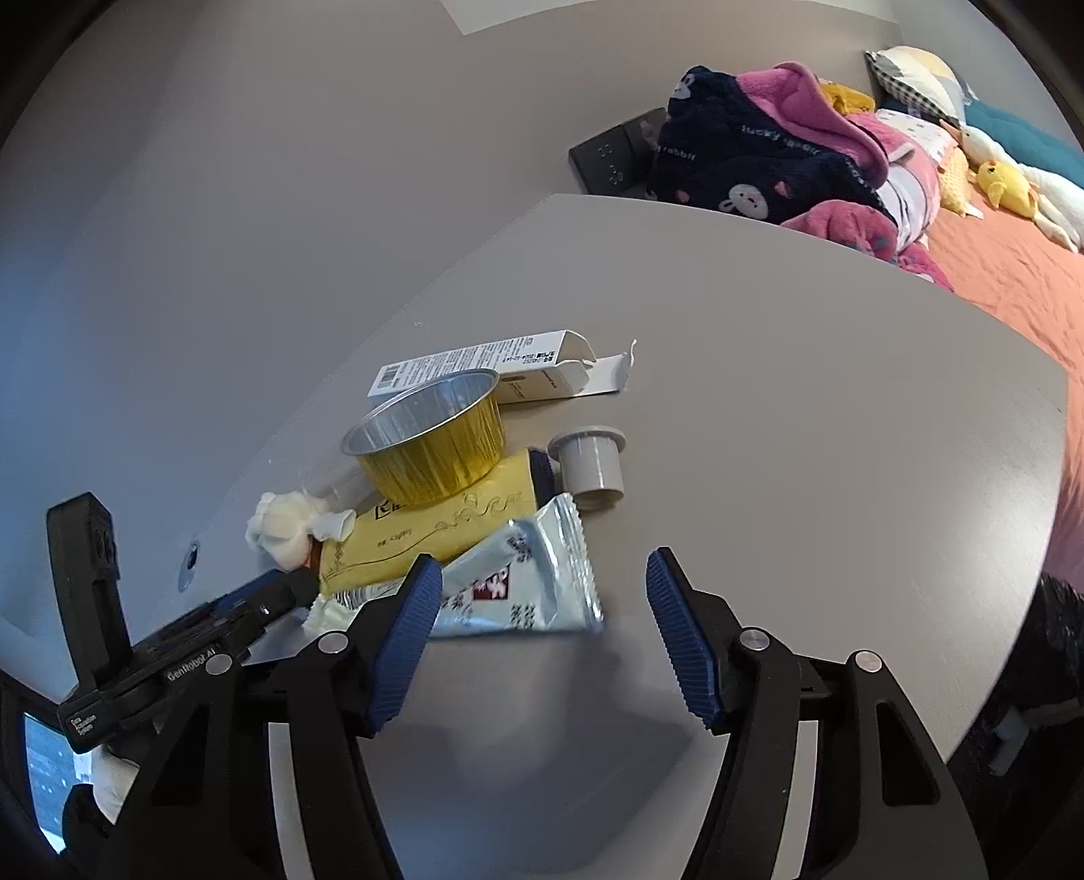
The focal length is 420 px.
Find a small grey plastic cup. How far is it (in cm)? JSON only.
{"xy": [590, 461], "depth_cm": 15.7}
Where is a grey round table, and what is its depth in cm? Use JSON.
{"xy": [814, 474], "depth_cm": 13.6}
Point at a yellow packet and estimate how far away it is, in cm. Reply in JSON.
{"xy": [434, 535], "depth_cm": 17.0}
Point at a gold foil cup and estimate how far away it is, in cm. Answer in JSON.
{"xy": [434, 441], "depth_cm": 16.8}
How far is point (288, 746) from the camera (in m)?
0.16
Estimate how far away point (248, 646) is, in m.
0.13
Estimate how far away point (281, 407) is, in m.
0.36
